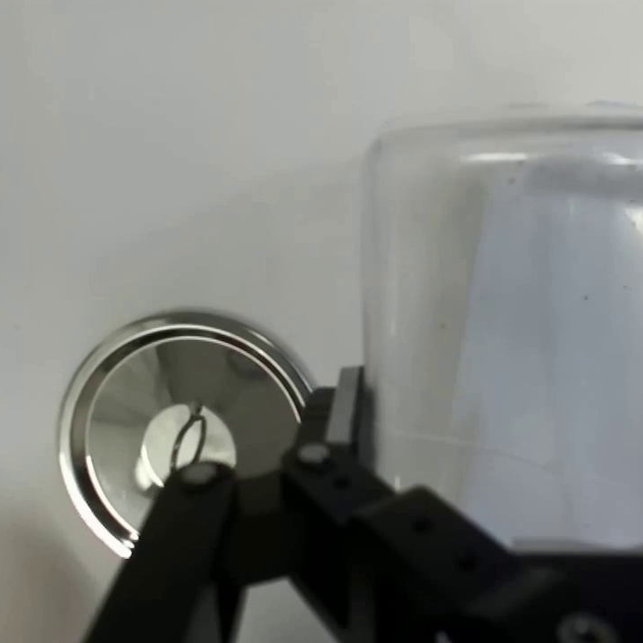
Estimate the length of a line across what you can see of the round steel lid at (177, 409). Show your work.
Physical size ≈ 9.7 cm
Opposite edges: (63, 478), (280, 348)
Size in the image = sqrt((280 - 63)^2 + (478 - 348)^2) = 253 px
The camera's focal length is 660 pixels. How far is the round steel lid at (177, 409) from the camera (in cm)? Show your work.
Depth = focal length * physical size / size in the image = 660 * 9.7 / 253 = 25.3 cm
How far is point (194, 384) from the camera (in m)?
0.24
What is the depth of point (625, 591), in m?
0.09
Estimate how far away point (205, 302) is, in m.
0.23
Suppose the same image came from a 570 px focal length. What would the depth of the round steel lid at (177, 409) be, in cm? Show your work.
Depth = focal length * physical size / size in the image = 570 * 9.7 / 253 = 21.9 cm
